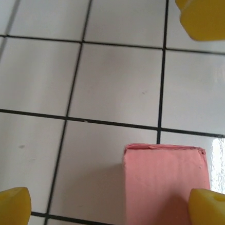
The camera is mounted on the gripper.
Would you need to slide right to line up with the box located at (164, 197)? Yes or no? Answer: yes
